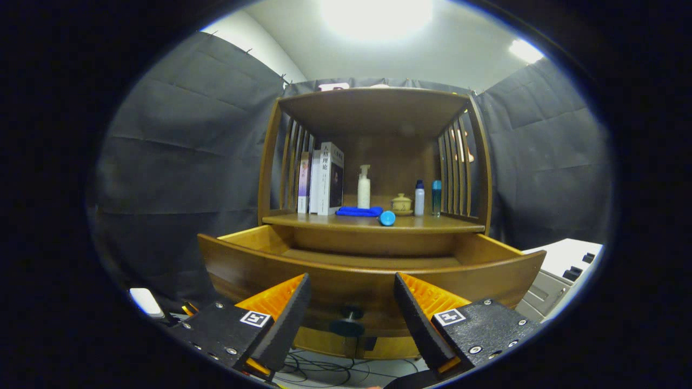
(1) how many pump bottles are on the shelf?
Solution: There is one pump bottle.
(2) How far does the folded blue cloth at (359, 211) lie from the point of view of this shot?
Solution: 53.7 cm.
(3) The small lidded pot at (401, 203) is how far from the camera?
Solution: 54.5 cm.
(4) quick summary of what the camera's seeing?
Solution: A fisheye view of a two-jaw gripper in front of a wooden cabinet with an open drawer and a shelf holding books, bottles, a small pot and a blue cloth.
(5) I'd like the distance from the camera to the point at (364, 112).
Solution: 47.7 cm.
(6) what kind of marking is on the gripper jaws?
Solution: black and white square tags
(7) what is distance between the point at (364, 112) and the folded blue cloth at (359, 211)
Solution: 35.4 cm.
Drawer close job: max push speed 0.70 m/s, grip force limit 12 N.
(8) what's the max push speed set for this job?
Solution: 0.70 m/s
